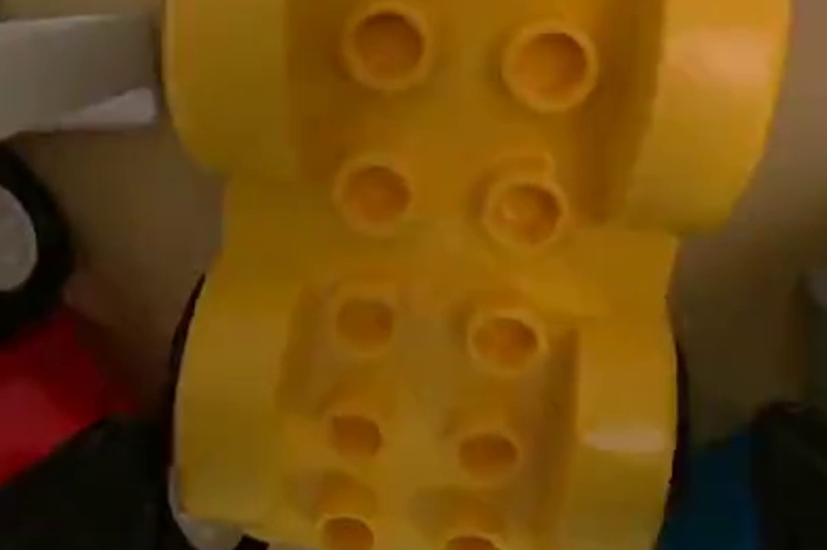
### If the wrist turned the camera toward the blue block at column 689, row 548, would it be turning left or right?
right

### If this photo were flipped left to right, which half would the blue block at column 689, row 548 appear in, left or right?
left

